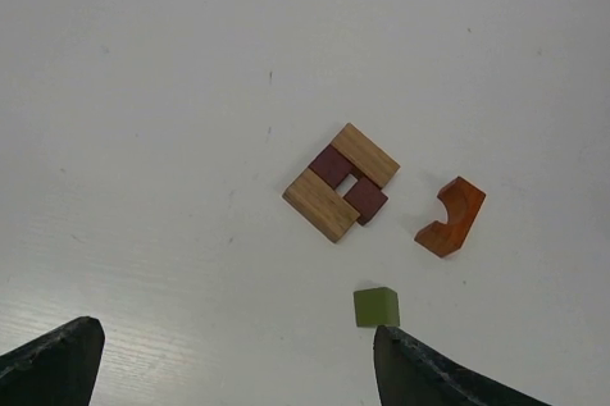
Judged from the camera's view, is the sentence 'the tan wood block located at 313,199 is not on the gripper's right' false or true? false
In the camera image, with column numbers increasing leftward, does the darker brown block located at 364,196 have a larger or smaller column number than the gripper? smaller
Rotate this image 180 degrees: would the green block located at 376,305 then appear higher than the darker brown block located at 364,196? yes
